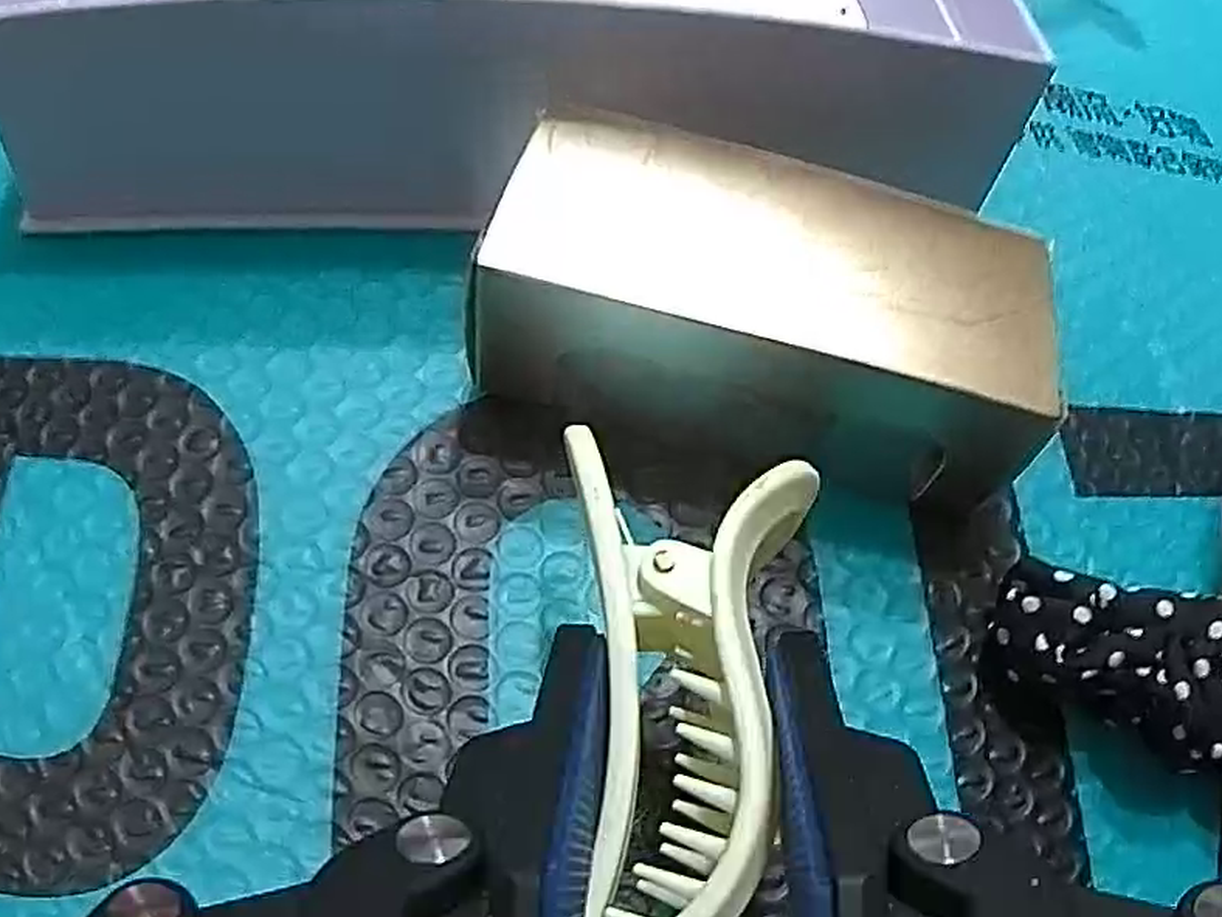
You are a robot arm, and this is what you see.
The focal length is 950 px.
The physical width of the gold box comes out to five centimetres.
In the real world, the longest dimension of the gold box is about ten centimetres.
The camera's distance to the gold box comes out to fifteen centimetres.
